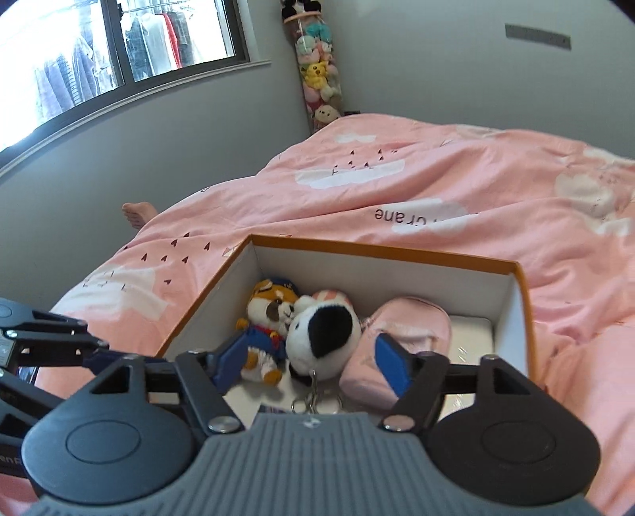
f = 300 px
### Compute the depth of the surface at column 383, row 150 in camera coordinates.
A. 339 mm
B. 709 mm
B

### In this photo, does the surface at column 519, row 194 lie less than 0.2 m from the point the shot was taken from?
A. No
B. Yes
A

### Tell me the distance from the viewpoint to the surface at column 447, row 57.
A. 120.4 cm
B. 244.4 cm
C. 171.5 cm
A

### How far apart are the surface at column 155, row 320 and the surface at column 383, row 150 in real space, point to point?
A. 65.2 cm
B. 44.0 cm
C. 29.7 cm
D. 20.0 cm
A

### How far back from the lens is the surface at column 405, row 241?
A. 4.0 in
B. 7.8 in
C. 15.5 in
C

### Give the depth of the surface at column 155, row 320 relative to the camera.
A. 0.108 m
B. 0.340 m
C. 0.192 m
B

